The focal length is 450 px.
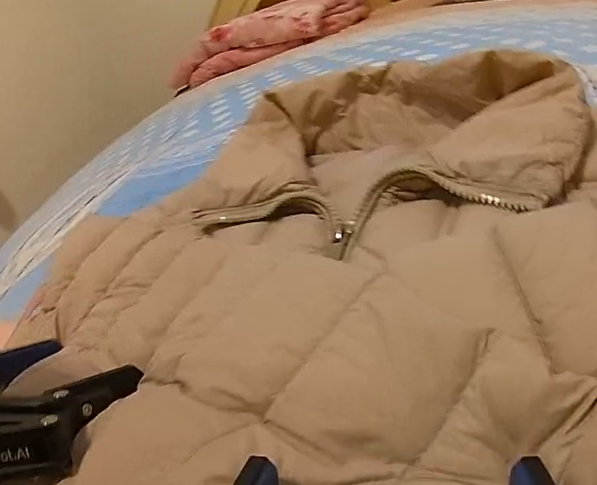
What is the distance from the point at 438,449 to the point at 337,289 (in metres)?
0.070

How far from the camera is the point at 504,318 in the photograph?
137mm

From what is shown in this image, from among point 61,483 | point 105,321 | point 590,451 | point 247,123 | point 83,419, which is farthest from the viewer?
point 247,123

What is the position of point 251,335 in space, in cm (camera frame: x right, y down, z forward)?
(-1.8, 3.3, 16.3)

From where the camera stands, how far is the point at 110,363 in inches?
8.35

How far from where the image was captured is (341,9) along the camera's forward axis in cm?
125.2

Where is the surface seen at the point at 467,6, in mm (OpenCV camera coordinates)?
(382, -628, 995)

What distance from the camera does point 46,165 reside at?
1790 millimetres

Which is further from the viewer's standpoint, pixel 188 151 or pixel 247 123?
pixel 188 151

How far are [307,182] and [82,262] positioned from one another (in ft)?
0.559

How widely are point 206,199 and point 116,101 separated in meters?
2.149

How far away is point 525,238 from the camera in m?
0.155

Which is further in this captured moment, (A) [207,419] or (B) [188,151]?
(B) [188,151]

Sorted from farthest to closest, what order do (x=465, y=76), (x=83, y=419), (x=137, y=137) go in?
(x=137, y=137), (x=465, y=76), (x=83, y=419)

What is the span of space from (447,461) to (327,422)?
37mm

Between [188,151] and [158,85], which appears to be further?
[158,85]

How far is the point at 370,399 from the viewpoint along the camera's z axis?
0.412ft

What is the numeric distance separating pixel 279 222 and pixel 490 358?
17.0 centimetres

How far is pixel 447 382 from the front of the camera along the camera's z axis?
0.123 metres

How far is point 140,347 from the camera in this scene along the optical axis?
20.7cm

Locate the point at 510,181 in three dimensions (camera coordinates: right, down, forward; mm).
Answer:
(97, -32, 196)

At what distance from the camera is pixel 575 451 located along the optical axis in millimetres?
89

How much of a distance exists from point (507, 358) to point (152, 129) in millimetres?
1007
